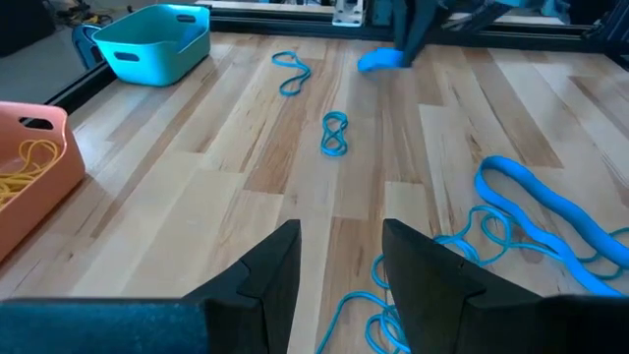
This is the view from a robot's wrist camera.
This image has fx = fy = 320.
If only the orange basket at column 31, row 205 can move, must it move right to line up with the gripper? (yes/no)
Yes.
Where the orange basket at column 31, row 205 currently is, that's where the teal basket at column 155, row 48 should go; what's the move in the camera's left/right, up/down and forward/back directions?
Left: 0.024 m, down: 0.174 m, back: 0.136 m.
